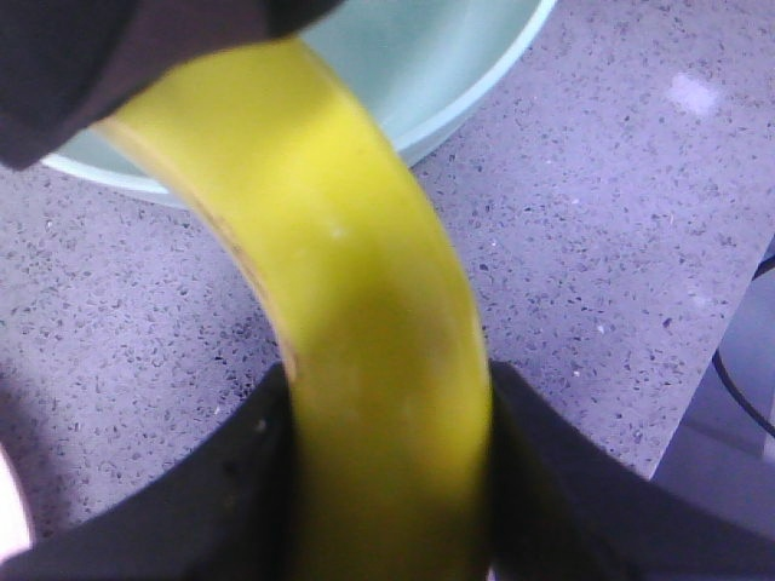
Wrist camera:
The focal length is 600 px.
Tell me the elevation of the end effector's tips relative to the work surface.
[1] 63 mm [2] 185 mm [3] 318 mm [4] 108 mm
4

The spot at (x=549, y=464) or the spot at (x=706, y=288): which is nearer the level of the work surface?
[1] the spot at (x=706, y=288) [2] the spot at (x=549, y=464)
1

